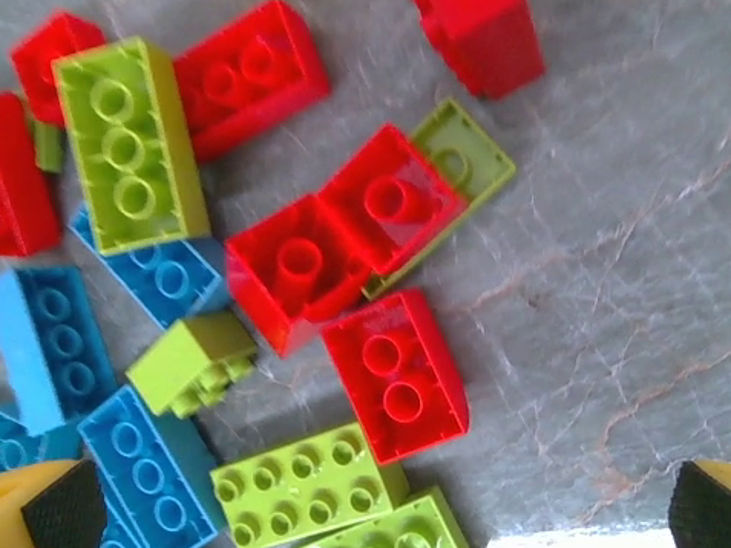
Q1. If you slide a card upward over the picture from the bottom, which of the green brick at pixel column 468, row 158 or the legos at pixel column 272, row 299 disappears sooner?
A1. the legos

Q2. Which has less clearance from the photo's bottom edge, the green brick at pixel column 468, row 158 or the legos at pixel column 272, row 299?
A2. the legos

